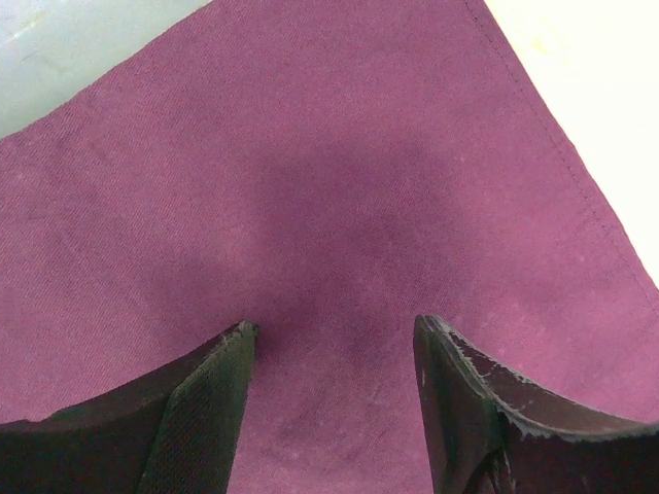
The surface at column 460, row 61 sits 15.7 cm from the camera.
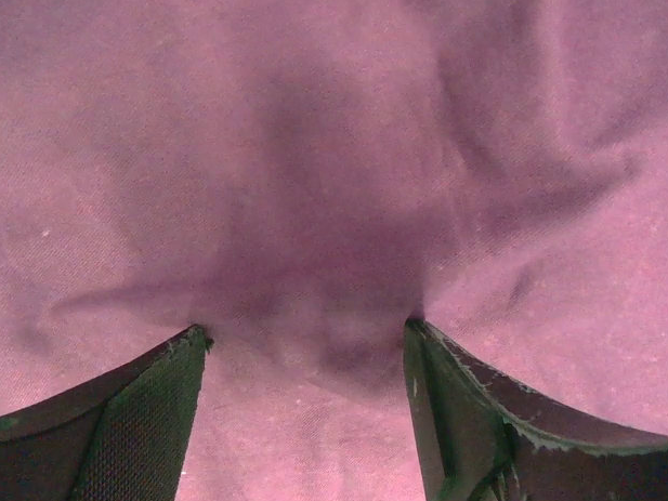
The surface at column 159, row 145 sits 12.6 cm from the camera.
